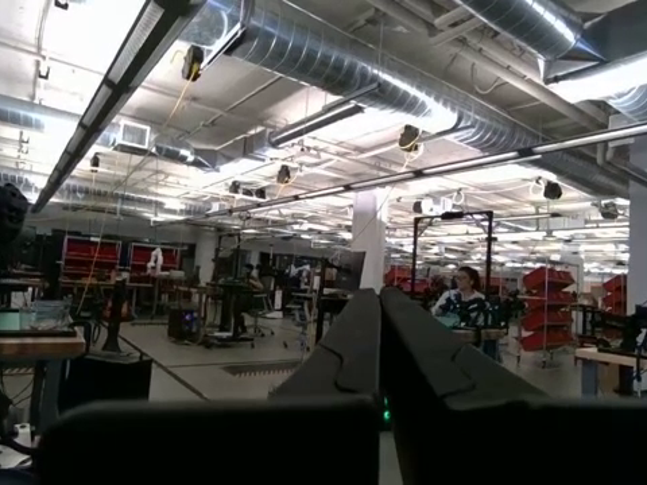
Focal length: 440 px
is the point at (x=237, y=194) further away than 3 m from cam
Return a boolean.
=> true
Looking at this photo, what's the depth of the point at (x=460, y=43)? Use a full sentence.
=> From the lens, the point at (x=460, y=43) is about 2.94 m away.
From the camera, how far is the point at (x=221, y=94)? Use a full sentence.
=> From where the picture was taken, the point at (x=221, y=94) is about 4.04 m away.
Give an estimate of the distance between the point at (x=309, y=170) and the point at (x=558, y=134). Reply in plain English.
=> Straight-line distance, the point at (x=309, y=170) to the point at (x=558, y=134): 2.71 m.
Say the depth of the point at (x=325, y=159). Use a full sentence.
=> The estimated depth of the point at (x=325, y=159) from the camera is 5.10 m.
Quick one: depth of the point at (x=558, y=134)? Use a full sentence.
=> The distance between the lens and the point at (x=558, y=134) is 4.12 m.
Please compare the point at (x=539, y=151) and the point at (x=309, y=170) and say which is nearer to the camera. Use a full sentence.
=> The point at (x=539, y=151) and the point at (x=309, y=170) differ in depth, and the closer of them is the point at (x=539, y=151).
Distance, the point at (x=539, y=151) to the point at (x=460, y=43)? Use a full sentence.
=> A string stretched from the point at (x=539, y=151) to the point at (x=460, y=43) would measure 1.26 m.
